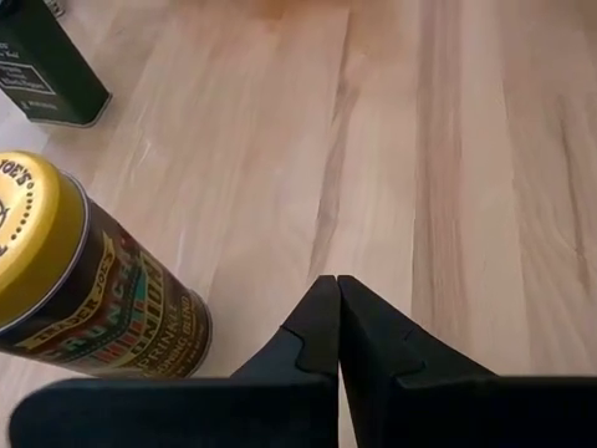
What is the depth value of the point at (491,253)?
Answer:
18.3 centimetres
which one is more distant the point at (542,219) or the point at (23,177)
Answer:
The point at (542,219)
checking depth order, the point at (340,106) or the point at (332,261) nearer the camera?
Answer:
The point at (332,261)
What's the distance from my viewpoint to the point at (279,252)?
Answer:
19.9 centimetres
